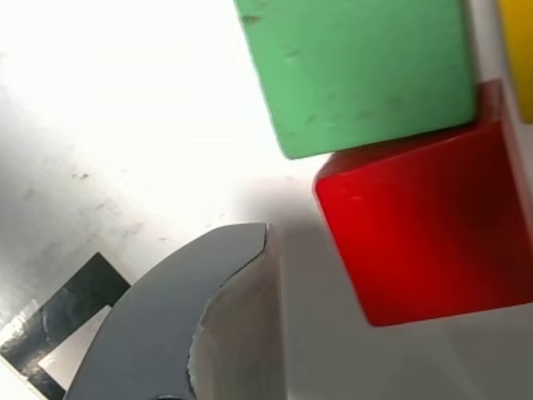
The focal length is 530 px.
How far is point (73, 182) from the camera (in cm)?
19.1
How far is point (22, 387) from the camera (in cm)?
27.5
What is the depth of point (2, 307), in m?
0.245
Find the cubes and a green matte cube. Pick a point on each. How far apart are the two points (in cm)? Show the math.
Cubes: pixel (432, 222), depth ≈ 10.9 cm
Green matte cube: pixel (358, 41), depth ≈ 9.6 cm
Difference in the image plane ≈ 3.7 cm
Depth difference = 10.9 - 9.6 = 1.3 cm
Distance = sqrt(difference in the image plane^2 + depth difference^2) = sqrt(3.7^2 + 1.3^2) = 3.9 cm
